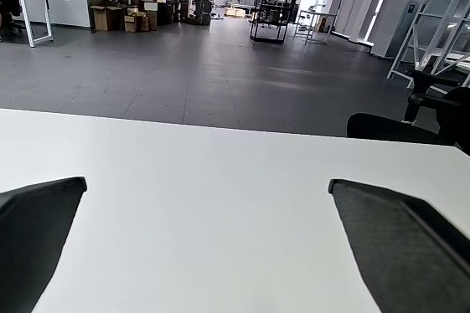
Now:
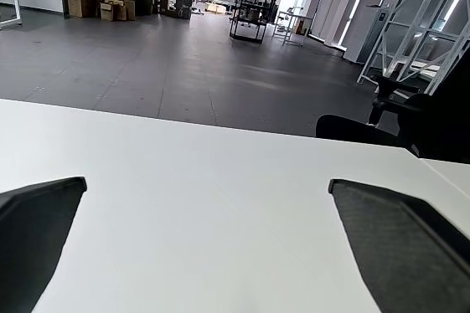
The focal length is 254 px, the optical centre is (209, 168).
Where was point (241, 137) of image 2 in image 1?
[278, 141]
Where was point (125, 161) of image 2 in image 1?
[167, 169]
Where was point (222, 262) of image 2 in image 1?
[275, 270]
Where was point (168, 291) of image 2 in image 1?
[225, 299]
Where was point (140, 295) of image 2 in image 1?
[198, 302]
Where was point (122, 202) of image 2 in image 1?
[170, 209]
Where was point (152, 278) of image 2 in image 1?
[207, 285]
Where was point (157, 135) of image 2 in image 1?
[194, 141]
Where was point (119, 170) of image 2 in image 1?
[163, 177]
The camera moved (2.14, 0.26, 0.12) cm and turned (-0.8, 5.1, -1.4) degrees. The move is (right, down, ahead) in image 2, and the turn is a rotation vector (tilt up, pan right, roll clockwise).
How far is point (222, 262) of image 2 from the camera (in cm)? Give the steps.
Match in image 1: (275, 270)
Lens distortion: small
Corrected for the turn = (275, 270) rotated by (0.8, -5.1, 1.4) degrees = (249, 265)
Shift in x = 249 - 222 = 27 px
Pixels from centre = 249 - 209 = 40 px
Depth = (focal length × move right - pixels from centre × move ahead) / shift = (254 × 2.14 - 40 × 0.12) / 27 = (543.56 - 4.8) / 27 = 538.76 / 27 = 20.0 cm
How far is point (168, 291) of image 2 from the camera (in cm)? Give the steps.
Match in image 1: (225, 299)
Lens distortion: small
Corrected for the turn = (225, 299) rotated by (0.8, -5.1, 1.4) degrees = (199, 294)
Shift in x = 199 - 168 = 31 px
Pixels from centre = 199 - 209 = -10 px
Depth = (focal length × move right - pixels from centre × move ahead) / shift = (254 × 2.14 - (-10) × 0.12) / 31 = (543.56 - (-1.2)) / 31 = 544.76 / 31 = 17.6 cm
